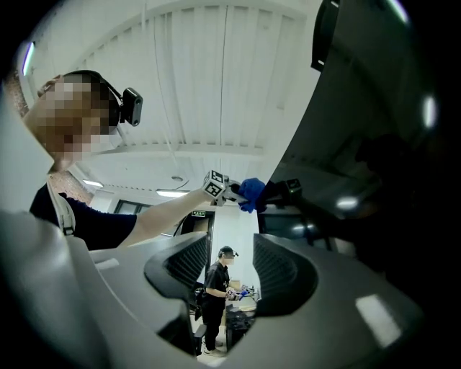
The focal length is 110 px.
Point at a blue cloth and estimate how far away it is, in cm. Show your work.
Position in the image: (252, 192)
Opposite edges: (242, 210), (255, 178)
Span in pixels = √((255 − 242)² + (210 − 178)²) = 35 px
True span ≈ 14.4 cm
Distance from the camera = focal length × true span / span in pixels = 110 × 14.4 / 35 = 45.3 cm
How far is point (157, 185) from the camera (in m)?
2.537
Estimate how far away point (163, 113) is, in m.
1.161
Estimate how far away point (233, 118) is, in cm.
129.3
